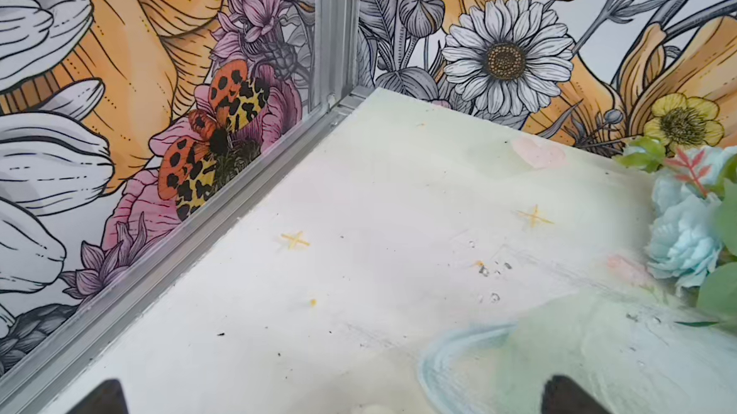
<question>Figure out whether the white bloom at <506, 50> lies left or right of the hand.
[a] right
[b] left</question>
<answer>a</answer>
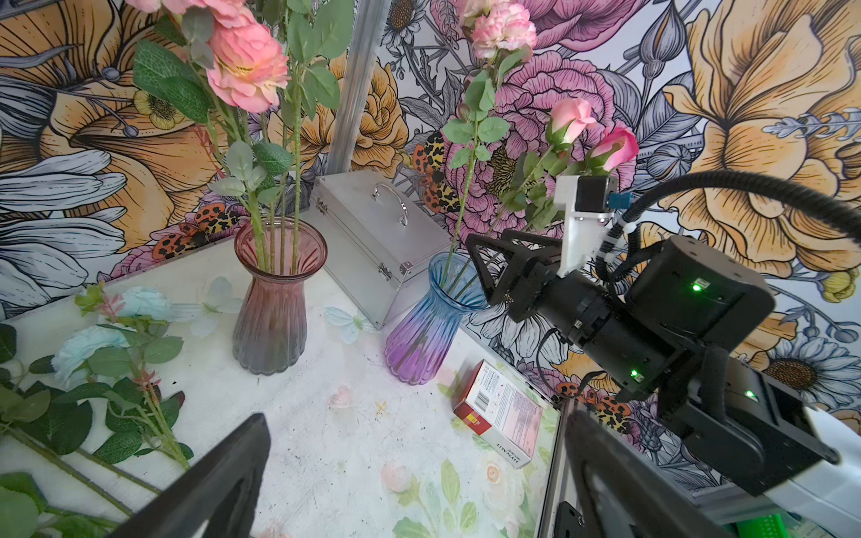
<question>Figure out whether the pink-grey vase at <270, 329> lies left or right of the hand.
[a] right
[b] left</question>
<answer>b</answer>
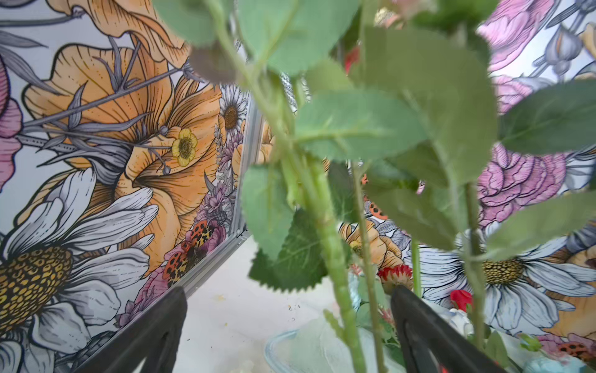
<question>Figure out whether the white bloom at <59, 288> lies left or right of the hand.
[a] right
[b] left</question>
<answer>b</answer>
